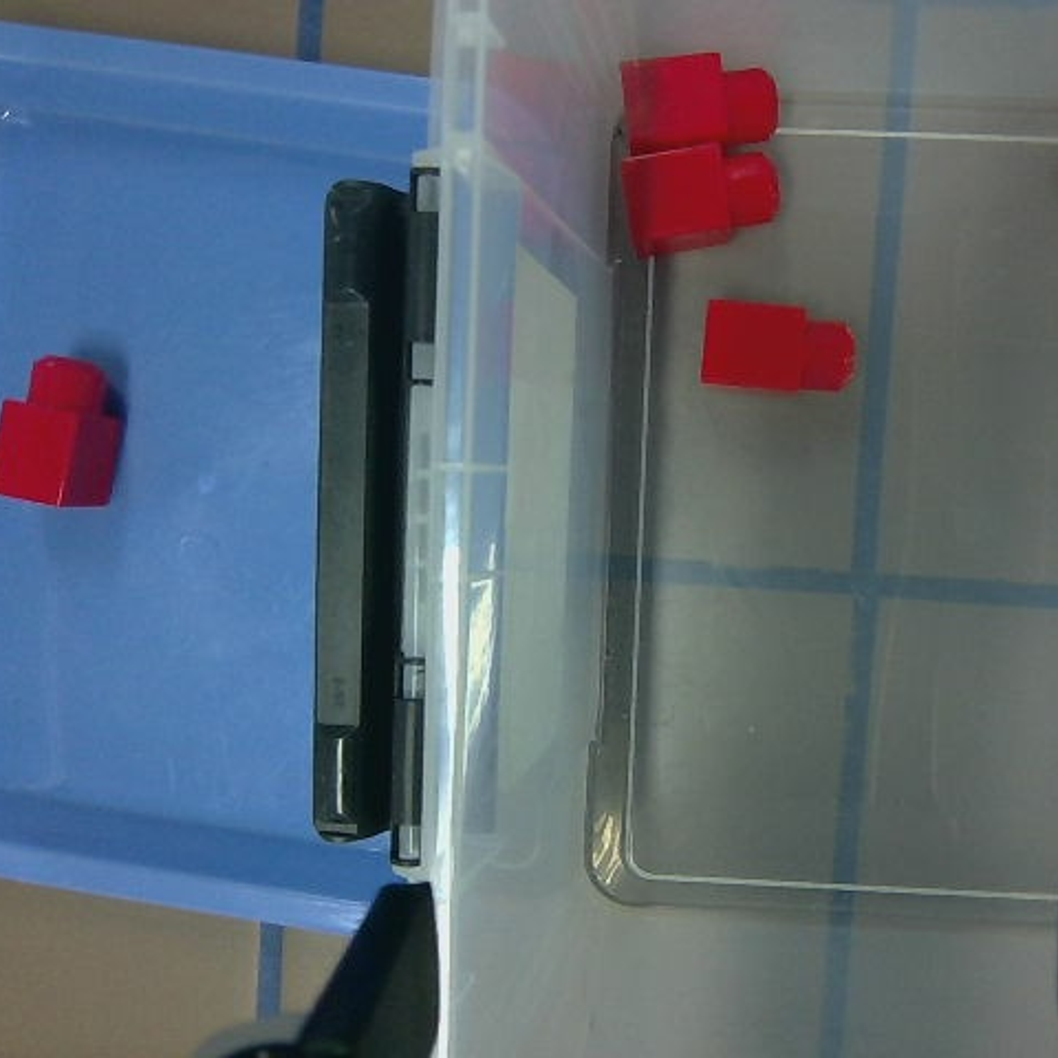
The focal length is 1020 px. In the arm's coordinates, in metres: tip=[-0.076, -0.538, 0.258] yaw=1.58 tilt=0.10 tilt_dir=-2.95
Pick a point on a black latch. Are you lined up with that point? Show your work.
Black latch: pixel (360, 505)
Going straight down, the gripper lands at: (711, 668)
Gap right in the image: about -0.092 m
Gap up in the image: about 0.066 m
Image right, in the arm's axes = (cos(yaw), sin(yaw)) = (cos(1.58), sin(1.58)) = (-0.009, 1.000)
Image up, in the arm's axes = (-sin(yaw), cos(yaw)) = (-1.000, -0.009)
Move = gap right * image right + gap up * image up = -0.092 * (-0.009, 1.000) + 0.066 * (-1.000, -0.009) = (-0.065, -0.093) m
New position = tip + move = (-0.076, -0.538) + (-0.065, -0.093) = (-0.141, -0.631) m
Length of the move = sqrt((-0.065)^2 + (-0.093)^2) = 0.113 m
Lined up (within 0.02 m)? 0.113 >= 0.02, so no
